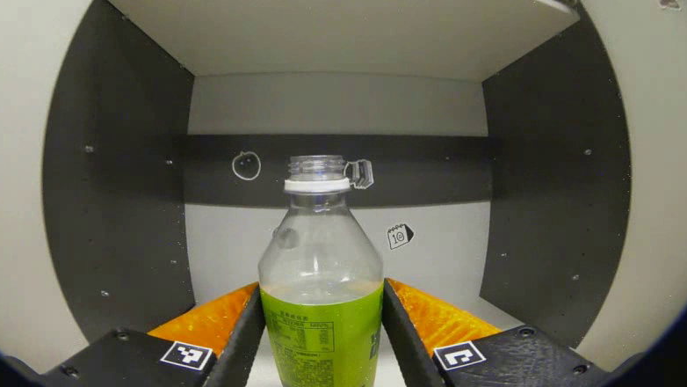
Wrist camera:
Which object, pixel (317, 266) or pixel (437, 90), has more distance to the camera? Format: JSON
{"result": "pixel (437, 90)"}
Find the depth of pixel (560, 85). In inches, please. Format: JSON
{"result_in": 8.9}
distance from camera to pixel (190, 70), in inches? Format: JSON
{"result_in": 13.0}
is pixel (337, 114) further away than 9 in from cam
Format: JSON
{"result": true}
